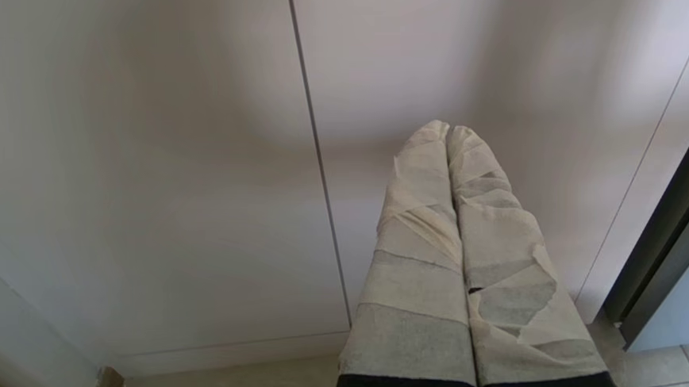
<question>In three-dimensional space, how far apart are the spot at (x=21, y=362) and the spot at (x=19, y=369)? Tell me briefly.</question>
<answer>That's roughly 0.4 in.</answer>
<question>What depth would a depth sensor at the camera report for the spot at (x=19, y=369)? Tell me briefly.</question>
<answer>It's 32.8 in away.</answer>
<question>Need to know if the spot at (x=313, y=9) is further from the camera than the spot at (x=556, y=113).</question>
<answer>No.</answer>
<question>Farther one, the spot at (x=252, y=259) or the spot at (x=489, y=80)? Tell me briefly.</question>
<answer>The spot at (x=252, y=259), by depth.</answer>
<question>If I'm looking through this camera, how far away is the spot at (x=69, y=129)? Tell me briefly.</question>
<answer>Somewhere near 23.6 in.</answer>
<question>distance from camera to the spot at (x=21, y=362)? Tell me briefly.</question>
<answer>Estimated at 32.7 in.</answer>
